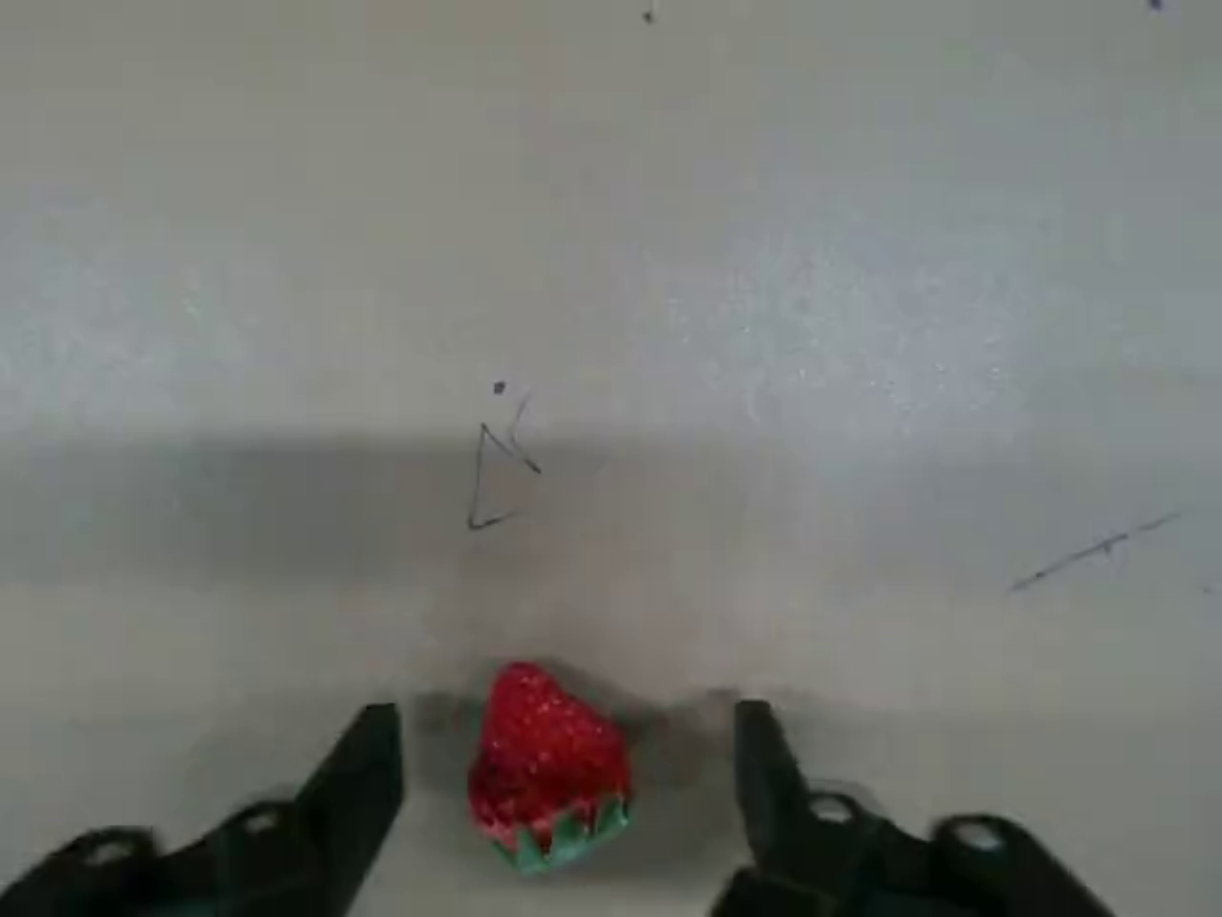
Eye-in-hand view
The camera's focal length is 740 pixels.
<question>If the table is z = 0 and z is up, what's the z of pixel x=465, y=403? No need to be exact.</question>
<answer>Its height is 0 inches.</answer>
